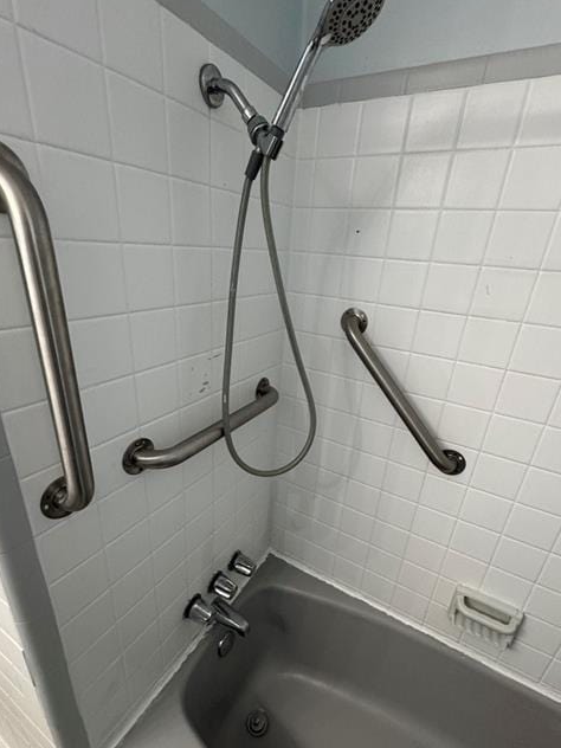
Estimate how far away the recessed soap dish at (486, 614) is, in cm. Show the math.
Endpoints: (451, 600), (519, 631)
Physical size ≈ 18.3 cm
Size in the image = √((519 − 451)² + (631 − 600)²) = 75 px
Focal length ≈ 370 px
Depth = focal length × physical size / size in the image = 370 × 18.3 / 75 = 90.3 cm
